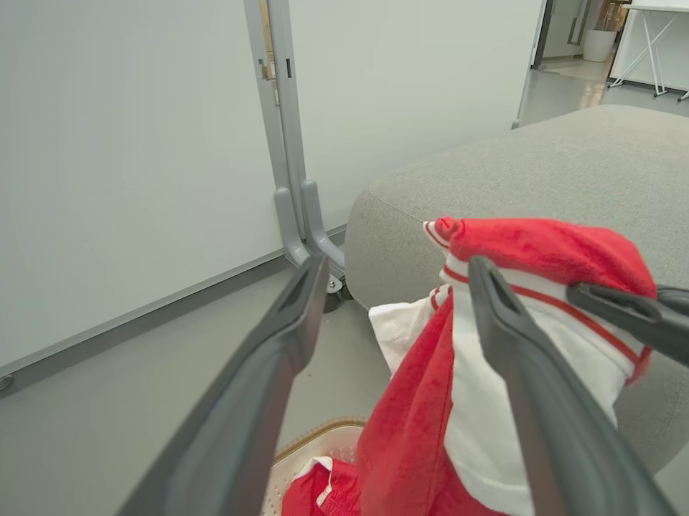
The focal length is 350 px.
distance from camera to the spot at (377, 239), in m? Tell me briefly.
Measured from the camera, the spot at (377, 239) is 0.559m away.

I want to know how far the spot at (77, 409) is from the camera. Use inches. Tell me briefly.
Measured from the camera, the spot at (77, 409) is 25.9in away.

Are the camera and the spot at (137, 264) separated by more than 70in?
no

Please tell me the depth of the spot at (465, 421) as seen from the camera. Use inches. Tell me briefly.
The spot at (465, 421) lies at roughly 6.6in from the camera.

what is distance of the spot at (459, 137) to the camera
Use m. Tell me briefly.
The spot at (459, 137) lies at roughly 1.108m from the camera.

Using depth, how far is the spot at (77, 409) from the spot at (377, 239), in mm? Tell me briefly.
The spot at (77, 409) and the spot at (377, 239) sit about 605mm from each other.

